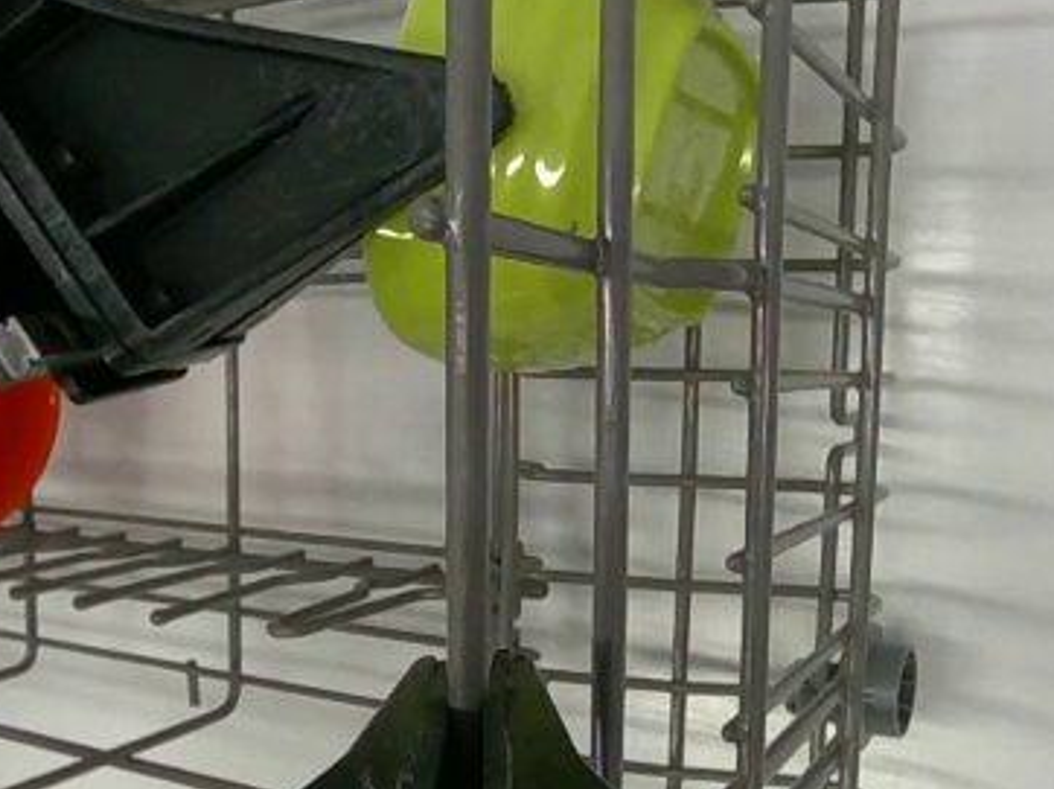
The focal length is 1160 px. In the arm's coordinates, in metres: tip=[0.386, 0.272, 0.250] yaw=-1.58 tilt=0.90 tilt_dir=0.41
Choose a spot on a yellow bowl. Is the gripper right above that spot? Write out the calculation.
Yellow bowl: pixel (697, 77)
Going straight down, the gripper lands at: (829, 547)
Offset right in the image ~ 0.002 m
Offset up in the image ~ 0.097 m
Image right, in the arm's axes = (cos(yaw), sin(yaw)) = (cos(-1.58), sin(-1.58)) = (-0.009, -1.000)
Image up, in the arm's axes = (-sin(yaw), cos(yaw)) = (1.000, -0.009)
Move = offset right * image right + offset up * image up = 0.002 * (-0.009, -1.000) + 0.097 * (1.000, -0.009) = (0.097, -0.003) m
Target = tip + move = (0.386, 0.272) + (0.097, -0.003) = (0.483, 0.269) m
Length of the move = sqrt(0.097**2 + (-0.003)**2) = 0.097 m
Lined up (within 0.02 m)? 0.097 >= 0.02, so no
